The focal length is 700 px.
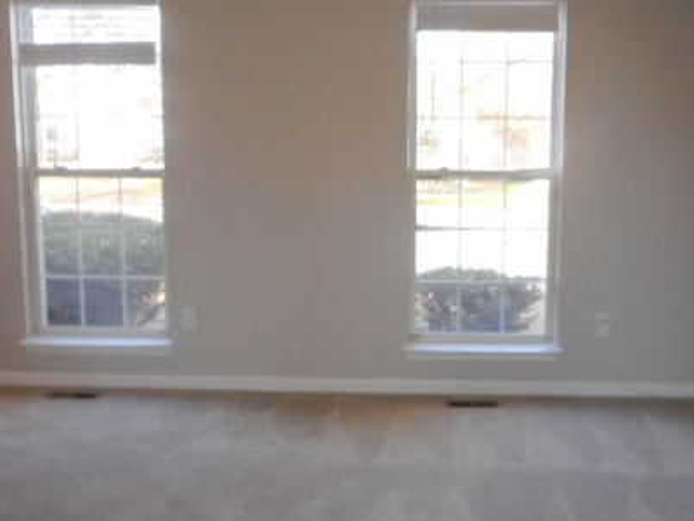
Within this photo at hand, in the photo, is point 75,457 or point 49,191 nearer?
point 75,457

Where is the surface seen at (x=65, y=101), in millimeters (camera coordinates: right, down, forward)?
(-1599, -904, 4089)

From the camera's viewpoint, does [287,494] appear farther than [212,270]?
No

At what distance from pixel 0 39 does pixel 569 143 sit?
3180 millimetres

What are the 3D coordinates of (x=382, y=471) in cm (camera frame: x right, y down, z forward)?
(15, 89, 295)

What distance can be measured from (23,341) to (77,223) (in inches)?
29.5

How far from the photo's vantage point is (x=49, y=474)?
300cm

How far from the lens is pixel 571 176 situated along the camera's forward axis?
3.73m

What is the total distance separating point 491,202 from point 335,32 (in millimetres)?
1253

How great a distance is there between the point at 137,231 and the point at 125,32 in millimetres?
1108

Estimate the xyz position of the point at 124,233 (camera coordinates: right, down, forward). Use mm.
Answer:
(-1285, -155, 4133)

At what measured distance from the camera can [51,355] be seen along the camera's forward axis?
4.17 metres

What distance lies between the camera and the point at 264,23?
380 cm

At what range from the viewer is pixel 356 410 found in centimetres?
369

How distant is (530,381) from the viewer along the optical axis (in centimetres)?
388

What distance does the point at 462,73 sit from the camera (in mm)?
3780

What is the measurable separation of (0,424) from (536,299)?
2.89 metres

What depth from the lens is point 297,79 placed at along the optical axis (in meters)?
3.81

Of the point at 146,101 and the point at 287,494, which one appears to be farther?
the point at 146,101

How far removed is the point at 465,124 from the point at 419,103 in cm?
28

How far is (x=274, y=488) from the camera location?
2.82 meters
